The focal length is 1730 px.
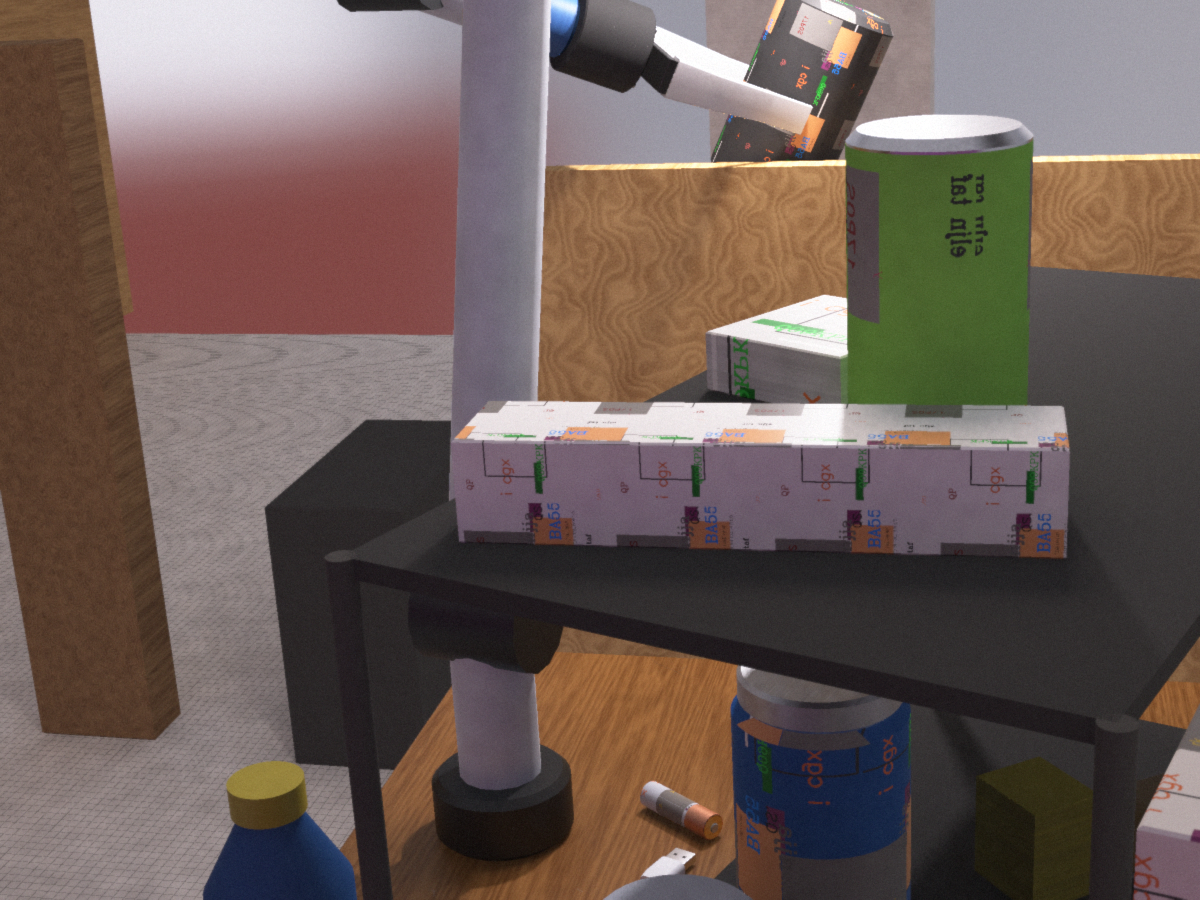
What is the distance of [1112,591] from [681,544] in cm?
13.8

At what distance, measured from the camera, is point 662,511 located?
57.1 centimetres

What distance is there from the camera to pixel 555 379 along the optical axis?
4.024ft

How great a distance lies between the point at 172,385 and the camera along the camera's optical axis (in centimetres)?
515.9

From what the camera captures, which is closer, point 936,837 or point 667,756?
point 936,837

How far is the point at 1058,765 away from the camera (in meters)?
0.939

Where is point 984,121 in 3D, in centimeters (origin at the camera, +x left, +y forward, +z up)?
(-13.8, 62.3, 11.8)

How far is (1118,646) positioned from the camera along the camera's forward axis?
487 millimetres

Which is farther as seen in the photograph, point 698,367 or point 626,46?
point 698,367

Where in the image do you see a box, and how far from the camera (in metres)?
[767, 477], 0.560 metres

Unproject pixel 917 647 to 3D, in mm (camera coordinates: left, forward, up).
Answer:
(-90, 493, -56)

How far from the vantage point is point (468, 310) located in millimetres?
847

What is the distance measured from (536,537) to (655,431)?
54 mm

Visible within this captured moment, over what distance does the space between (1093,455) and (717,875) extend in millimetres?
323

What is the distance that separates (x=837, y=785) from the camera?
0.740 metres

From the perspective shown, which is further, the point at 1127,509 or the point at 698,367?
the point at 698,367

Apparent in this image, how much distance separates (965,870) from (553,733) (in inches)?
10.78

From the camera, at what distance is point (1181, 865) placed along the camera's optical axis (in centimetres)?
34.5

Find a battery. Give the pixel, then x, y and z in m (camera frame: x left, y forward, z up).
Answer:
[681, 810], at (-0.043, 0.907, -0.189)
